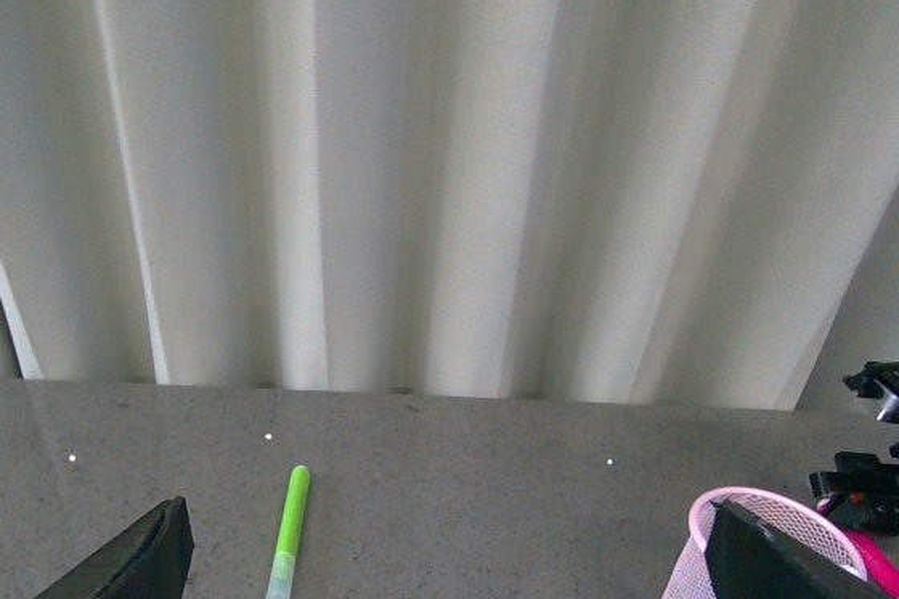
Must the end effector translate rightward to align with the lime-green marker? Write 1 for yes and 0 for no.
0
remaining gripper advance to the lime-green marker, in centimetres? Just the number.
23.3
